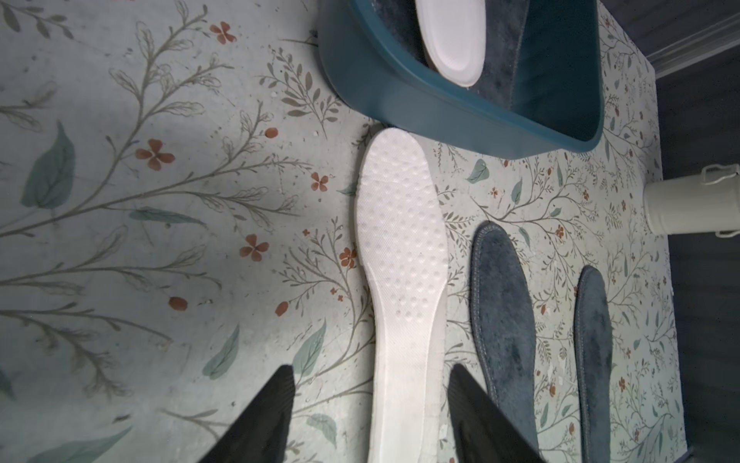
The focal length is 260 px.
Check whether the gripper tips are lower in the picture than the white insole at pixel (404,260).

Yes.

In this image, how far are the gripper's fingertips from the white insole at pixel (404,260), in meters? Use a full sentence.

The Euclidean distance from the gripper fingertips to the white insole is 0.097 m.

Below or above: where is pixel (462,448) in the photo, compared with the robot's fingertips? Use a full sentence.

In the photo, pixel (462,448) is below the robot's fingertips.

